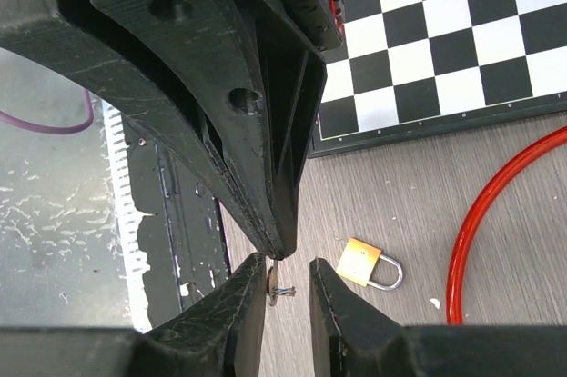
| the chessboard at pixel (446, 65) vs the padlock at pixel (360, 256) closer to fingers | padlock |
